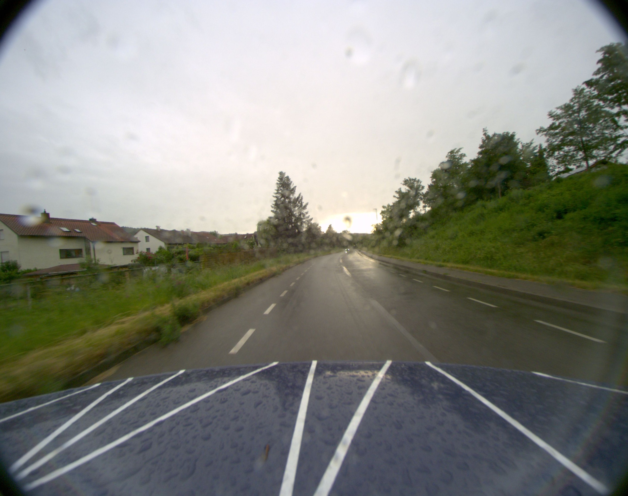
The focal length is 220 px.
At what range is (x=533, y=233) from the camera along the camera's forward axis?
1131 cm

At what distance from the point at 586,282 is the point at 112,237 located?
48.1 metres

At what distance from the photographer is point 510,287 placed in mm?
7546

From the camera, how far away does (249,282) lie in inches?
352

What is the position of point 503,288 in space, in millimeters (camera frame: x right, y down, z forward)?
(6205, 1262, 7276)

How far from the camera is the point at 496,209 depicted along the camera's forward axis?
1810cm

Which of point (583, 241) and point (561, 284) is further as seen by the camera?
point (583, 241)

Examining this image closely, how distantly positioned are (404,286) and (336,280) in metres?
3.45

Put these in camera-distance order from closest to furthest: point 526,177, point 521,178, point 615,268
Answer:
point 615,268, point 521,178, point 526,177

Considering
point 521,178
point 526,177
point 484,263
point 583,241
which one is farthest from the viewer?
point 526,177

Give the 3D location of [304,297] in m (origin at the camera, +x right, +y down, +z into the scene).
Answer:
(-0.35, 1.60, 7.58)

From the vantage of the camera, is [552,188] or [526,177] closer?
[552,188]

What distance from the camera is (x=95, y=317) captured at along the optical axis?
13.5 feet

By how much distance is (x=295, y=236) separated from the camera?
40.1 metres

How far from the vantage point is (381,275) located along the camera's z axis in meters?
12.6

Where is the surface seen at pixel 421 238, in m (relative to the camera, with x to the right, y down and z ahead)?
(11.79, -1.30, 24.53)

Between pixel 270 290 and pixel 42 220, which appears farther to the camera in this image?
pixel 42 220

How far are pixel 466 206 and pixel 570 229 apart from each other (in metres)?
20.0

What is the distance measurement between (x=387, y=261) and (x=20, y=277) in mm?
37321

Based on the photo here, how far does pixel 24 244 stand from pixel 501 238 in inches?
1838

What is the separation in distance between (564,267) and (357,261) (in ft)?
54.7

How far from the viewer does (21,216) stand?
2800cm

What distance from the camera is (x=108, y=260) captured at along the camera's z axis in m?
32.6
